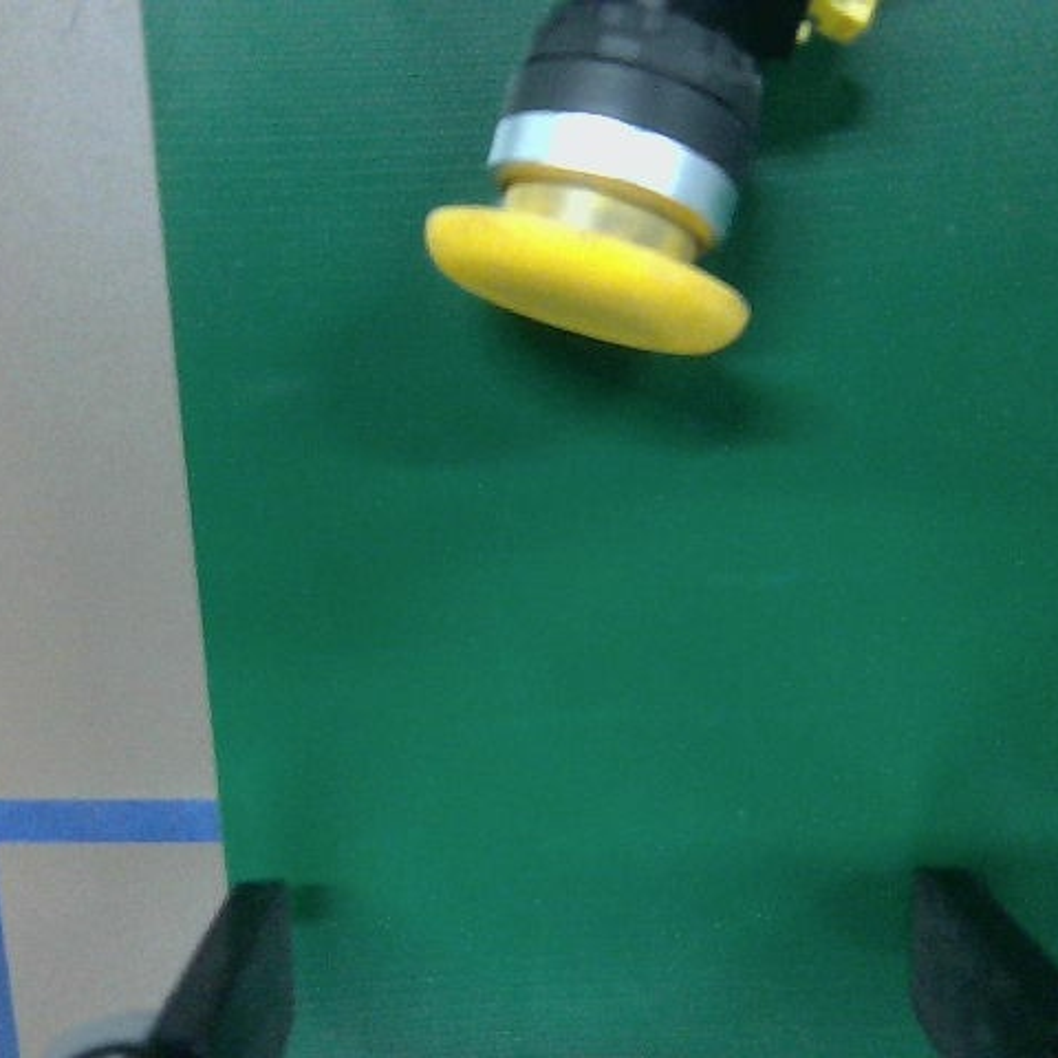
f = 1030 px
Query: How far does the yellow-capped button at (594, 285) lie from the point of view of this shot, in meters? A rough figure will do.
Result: approx. 0.12 m
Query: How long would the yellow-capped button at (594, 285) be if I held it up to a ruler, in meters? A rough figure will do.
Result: approx. 0.04 m
